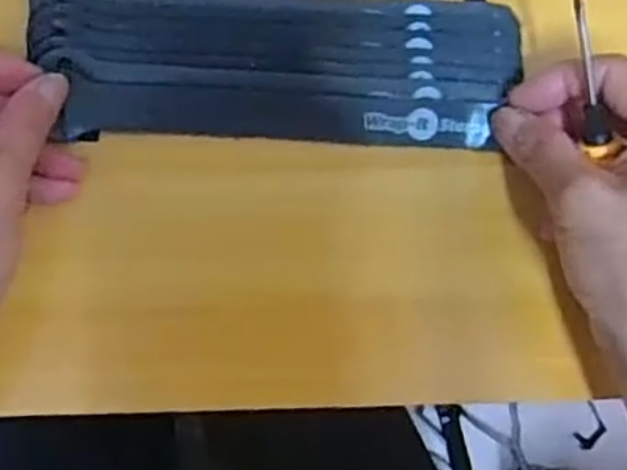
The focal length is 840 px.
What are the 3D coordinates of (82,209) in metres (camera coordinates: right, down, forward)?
(-0.095, -0.011, 0.339)

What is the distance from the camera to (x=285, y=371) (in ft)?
1.227

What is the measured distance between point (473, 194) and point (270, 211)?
8.7cm

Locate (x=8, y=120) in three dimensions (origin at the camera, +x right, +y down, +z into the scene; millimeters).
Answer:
(-113, -42, 299)

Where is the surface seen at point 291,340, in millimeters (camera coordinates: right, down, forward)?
(-11, 44, 375)

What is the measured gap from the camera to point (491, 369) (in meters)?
0.365

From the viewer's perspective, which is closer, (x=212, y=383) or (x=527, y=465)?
(x=212, y=383)

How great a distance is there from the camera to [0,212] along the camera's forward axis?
10.96 inches

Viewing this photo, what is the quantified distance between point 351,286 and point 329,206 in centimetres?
3.6

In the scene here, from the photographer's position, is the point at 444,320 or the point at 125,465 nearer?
the point at 444,320

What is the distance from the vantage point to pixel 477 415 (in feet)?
2.823

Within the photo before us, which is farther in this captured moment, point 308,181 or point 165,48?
point 308,181

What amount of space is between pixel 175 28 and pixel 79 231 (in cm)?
9.2

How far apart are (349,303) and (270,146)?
3.02 inches

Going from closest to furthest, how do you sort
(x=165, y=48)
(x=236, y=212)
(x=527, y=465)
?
(x=165, y=48) < (x=236, y=212) < (x=527, y=465)

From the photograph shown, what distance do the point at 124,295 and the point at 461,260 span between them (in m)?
0.143

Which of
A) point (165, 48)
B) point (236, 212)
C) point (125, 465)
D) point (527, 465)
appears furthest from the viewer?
point (527, 465)

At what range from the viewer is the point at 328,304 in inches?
14.79

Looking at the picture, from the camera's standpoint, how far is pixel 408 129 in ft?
1.122

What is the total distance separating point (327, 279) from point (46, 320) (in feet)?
0.393

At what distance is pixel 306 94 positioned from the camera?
0.341 meters

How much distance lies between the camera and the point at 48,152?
1.047ft

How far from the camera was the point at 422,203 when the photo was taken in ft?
1.201
